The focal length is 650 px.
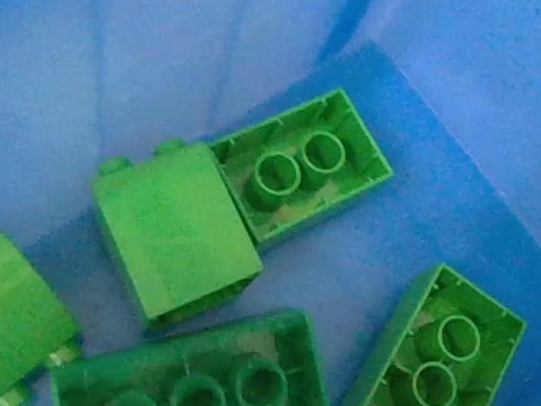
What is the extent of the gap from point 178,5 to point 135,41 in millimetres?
11

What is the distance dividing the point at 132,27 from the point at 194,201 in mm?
52

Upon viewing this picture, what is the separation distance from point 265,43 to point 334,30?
0.036 m

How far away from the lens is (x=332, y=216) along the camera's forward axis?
20.6cm

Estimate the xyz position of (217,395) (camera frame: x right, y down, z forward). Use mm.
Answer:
(-13, 47, 156)

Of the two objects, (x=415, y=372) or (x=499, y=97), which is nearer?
(x=415, y=372)

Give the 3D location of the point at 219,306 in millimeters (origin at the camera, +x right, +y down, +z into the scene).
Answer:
(-15, 30, 186)

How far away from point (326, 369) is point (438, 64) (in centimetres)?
10.5

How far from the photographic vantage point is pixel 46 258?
0.609ft

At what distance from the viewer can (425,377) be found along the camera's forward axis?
183 millimetres

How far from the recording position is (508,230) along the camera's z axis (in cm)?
22.0

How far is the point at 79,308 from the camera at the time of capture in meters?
0.183

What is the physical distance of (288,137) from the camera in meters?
0.198

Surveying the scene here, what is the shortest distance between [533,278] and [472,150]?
48mm

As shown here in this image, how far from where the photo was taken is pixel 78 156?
15.8cm

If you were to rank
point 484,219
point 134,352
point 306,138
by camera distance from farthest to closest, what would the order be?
point 484,219, point 306,138, point 134,352

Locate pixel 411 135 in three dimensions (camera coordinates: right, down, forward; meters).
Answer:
(0.049, -0.023, 0.224)

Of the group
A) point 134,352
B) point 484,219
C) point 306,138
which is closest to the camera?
point 134,352

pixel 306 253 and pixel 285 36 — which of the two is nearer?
pixel 285 36

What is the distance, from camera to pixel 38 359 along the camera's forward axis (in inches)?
6.28

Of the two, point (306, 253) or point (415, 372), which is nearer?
point (415, 372)

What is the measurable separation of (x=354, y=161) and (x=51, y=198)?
0.292 ft

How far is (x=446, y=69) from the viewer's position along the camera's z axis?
0.696 feet
